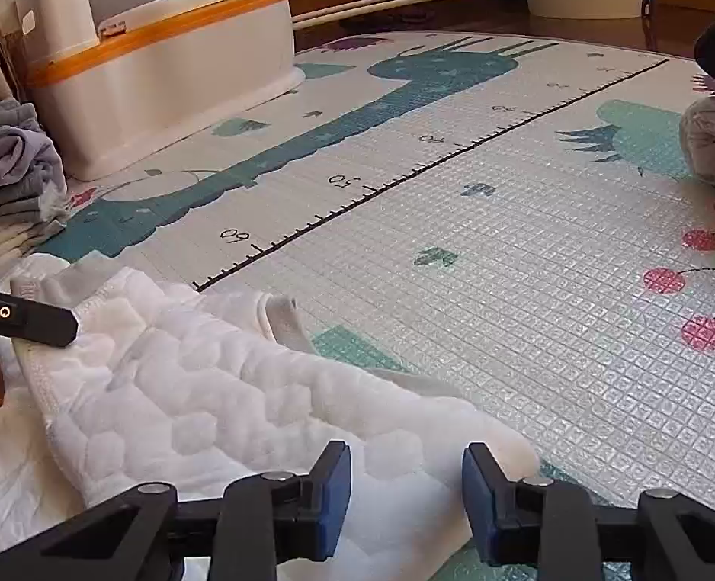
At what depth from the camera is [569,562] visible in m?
0.064

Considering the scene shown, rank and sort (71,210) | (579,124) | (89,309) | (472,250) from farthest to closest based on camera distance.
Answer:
1. (71,210)
2. (579,124)
3. (472,250)
4. (89,309)

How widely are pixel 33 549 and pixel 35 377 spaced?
0.554 feet

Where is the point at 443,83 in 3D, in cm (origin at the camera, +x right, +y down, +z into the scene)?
(10.0, -25.2, 65.0)

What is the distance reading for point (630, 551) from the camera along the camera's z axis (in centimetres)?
7.7

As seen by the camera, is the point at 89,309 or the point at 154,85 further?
the point at 154,85

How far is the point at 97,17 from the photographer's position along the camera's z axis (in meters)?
0.838

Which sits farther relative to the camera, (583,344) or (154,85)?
(154,85)

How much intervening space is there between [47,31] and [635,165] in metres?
0.647

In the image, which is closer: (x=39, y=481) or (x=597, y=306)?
(x=39, y=481)

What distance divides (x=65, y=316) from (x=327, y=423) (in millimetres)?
132

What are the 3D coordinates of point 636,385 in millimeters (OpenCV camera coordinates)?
(116, 39, 215)

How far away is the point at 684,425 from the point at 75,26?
0.710 metres

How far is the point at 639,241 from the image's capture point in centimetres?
30.1

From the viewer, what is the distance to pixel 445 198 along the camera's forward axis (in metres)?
0.390

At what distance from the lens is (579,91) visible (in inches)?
21.71

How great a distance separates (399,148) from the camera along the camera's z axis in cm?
48.8

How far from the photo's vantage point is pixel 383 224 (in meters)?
0.377

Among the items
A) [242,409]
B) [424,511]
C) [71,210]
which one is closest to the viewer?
[424,511]

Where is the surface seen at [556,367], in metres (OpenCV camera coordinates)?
(0.087, 0.033, 0.236)

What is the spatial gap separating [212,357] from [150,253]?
0.260 m

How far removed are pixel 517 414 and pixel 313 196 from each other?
27.0 centimetres

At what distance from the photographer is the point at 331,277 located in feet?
1.094
